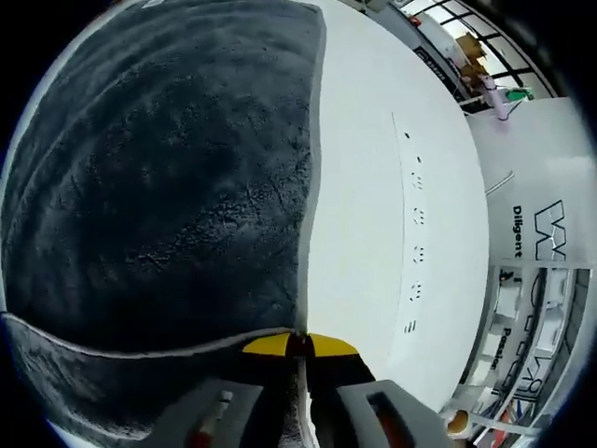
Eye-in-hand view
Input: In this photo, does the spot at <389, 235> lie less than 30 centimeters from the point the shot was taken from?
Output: Yes
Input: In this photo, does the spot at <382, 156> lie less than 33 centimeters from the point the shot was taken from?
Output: Yes
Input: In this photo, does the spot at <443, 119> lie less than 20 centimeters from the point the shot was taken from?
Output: No
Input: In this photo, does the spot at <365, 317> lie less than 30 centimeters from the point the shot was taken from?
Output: Yes
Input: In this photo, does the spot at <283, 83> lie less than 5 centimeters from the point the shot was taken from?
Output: No
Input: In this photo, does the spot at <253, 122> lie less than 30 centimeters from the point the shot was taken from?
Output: Yes
